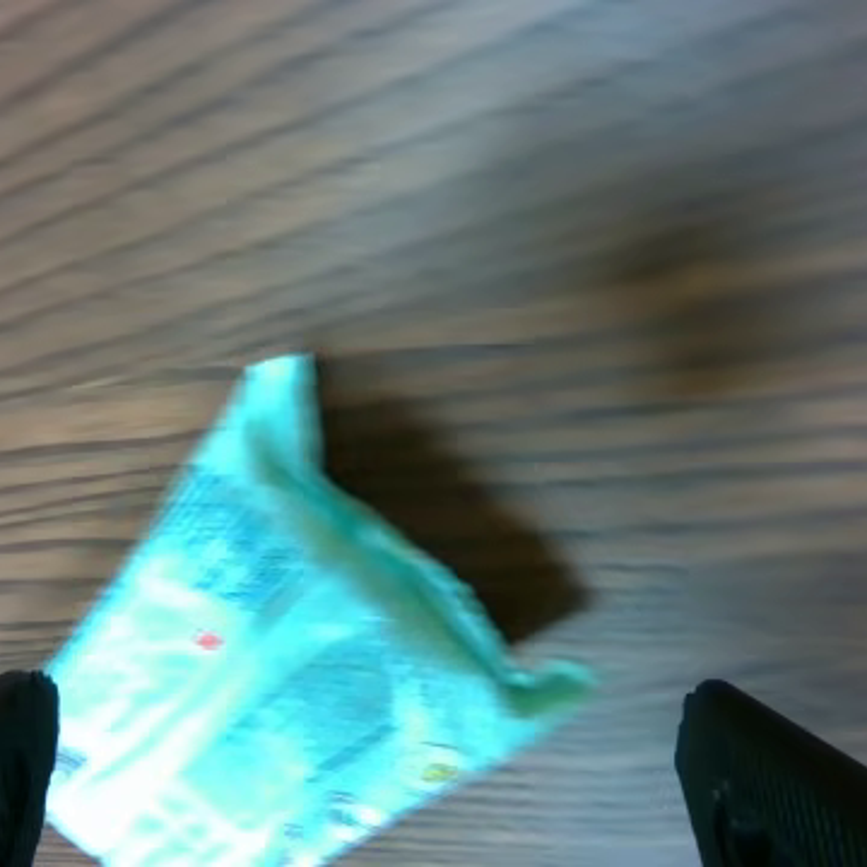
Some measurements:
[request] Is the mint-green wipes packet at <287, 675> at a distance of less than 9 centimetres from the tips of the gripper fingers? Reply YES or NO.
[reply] YES.
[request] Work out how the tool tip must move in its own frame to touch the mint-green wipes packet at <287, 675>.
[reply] Left by 1.5 centimetres, down by 2.5 centimetres, forward by 3.5 centimetres.
